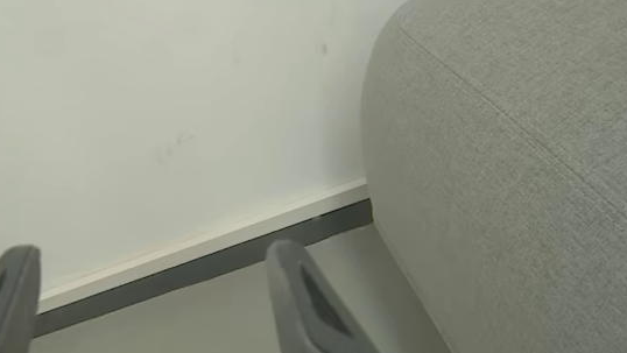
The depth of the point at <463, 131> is 40 cm.
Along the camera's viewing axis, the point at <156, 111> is 63 cm out.
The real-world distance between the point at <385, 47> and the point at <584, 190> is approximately 25 cm.
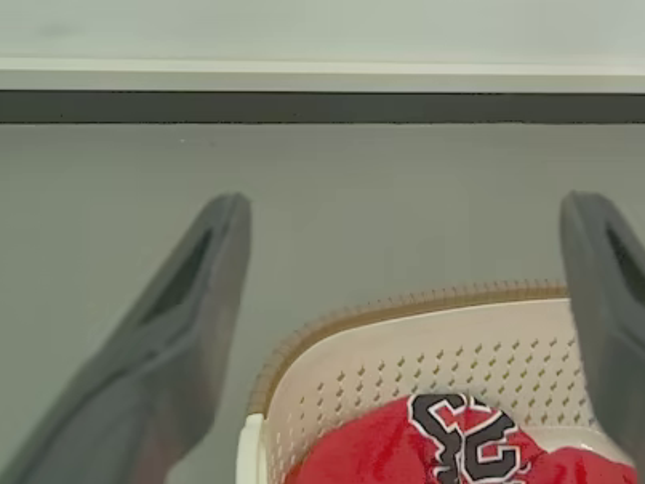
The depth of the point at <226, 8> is 64 cm.
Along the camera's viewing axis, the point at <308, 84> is 69 cm out.
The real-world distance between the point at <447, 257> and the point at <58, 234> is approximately 31 cm.
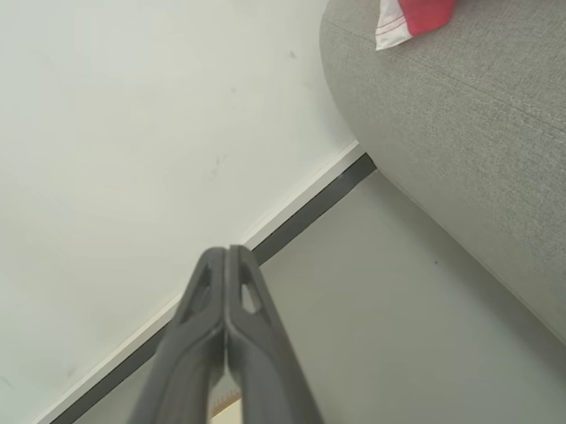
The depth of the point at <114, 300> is 72 cm.
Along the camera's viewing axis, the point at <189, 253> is 72 cm out.
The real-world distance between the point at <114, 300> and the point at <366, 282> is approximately 43 cm.
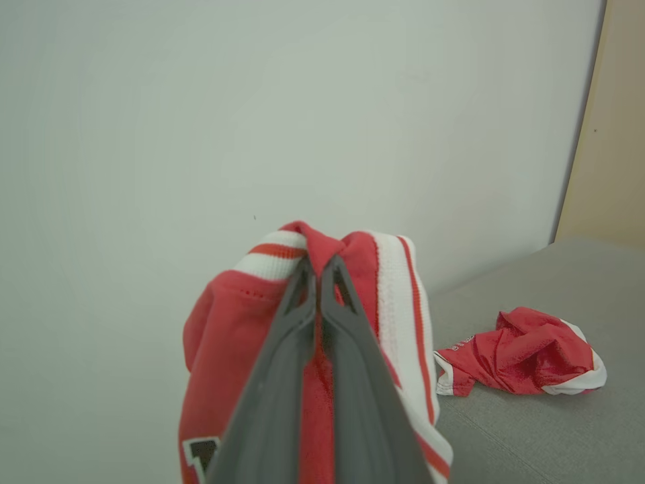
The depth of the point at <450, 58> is 78 cm.
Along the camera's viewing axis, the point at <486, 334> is 60 cm out.
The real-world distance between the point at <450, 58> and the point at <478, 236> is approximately 55 cm.
